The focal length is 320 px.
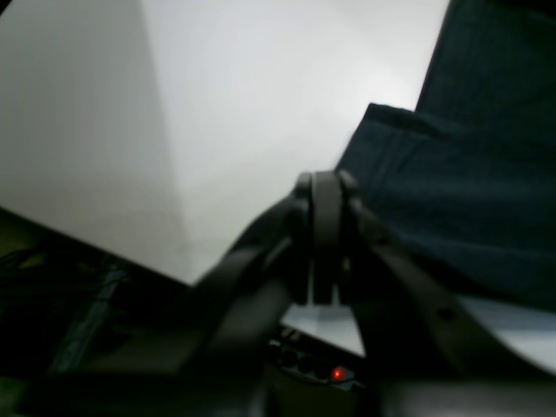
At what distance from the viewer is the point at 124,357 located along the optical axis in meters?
0.055

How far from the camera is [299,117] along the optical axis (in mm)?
176

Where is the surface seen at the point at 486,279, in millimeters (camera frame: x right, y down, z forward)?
(99, 34, 137)

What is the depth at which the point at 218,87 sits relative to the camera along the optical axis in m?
0.185

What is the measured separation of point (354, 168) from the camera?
0.539ft

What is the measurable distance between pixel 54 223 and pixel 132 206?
0.126 feet

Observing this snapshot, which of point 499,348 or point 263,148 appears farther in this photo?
point 263,148

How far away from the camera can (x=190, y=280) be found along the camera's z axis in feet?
0.517

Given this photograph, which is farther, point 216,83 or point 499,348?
point 216,83

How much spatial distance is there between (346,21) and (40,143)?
0.187m

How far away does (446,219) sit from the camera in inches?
5.89

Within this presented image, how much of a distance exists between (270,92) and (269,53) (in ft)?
0.087

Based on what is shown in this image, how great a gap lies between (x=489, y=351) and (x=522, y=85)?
190mm

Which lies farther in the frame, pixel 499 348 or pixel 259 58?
pixel 259 58

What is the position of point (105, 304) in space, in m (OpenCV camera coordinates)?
(-0.453, 0.256, 0.898)

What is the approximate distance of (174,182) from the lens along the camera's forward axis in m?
0.172

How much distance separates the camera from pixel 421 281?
0.067 meters

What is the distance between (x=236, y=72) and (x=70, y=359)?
37.94 inches

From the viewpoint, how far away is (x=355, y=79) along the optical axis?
180 millimetres

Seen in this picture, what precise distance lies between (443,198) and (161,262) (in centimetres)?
14.5

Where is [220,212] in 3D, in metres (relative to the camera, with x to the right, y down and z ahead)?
(-0.028, 0.002, 0.166)
